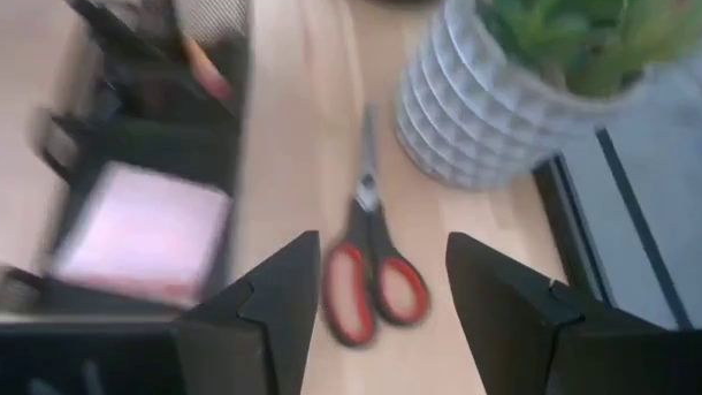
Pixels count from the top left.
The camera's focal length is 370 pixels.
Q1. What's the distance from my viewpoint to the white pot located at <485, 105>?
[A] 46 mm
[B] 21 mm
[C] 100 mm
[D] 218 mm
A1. [D] 218 mm

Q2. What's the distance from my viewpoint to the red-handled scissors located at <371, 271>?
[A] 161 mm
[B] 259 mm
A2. [B] 259 mm

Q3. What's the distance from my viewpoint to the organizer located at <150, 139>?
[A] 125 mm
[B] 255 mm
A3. [B] 255 mm

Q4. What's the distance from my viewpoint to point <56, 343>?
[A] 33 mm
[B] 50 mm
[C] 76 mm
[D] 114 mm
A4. [A] 33 mm

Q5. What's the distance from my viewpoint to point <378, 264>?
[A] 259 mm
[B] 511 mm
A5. [A] 259 mm

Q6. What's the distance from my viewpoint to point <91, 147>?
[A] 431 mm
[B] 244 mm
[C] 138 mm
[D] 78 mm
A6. [B] 244 mm

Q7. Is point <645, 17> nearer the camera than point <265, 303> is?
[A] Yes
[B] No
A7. [B] No

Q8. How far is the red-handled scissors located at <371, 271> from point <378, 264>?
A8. 7 mm

